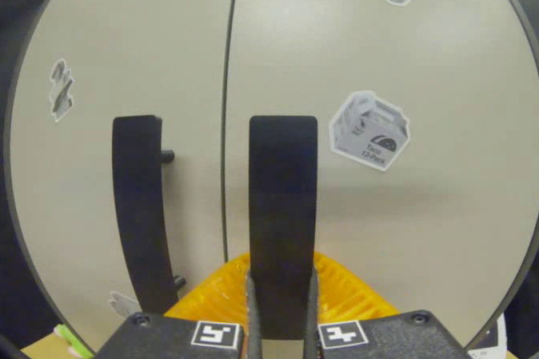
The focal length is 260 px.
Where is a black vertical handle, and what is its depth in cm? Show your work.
Position in the image: (285, 135)
Opposite edges: (249, 227), (314, 227)
Size in the image = 314 - 249 = 65 px
Physical size: about 2.7 cm
Distance from the camera = focal length * physical size / size in the image = 260 * 2.7 / 65 = 10.8 cm
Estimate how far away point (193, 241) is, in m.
0.137
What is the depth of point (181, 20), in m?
0.132
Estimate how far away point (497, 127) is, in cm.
11.9
